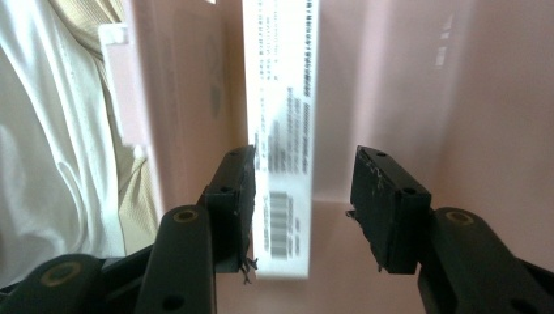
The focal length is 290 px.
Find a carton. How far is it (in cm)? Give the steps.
Location: (281, 98)
Edges: (248, 139), (314, 139)
Apparent span = 314 - 248 = 66 px
Actual span: about 2.8 cm
Distance = focal length * actual span / apparent span = 290 * 2.8 / 66 = 12.3 cm
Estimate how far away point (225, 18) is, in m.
0.183
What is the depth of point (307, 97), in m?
0.113
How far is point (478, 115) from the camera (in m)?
0.194
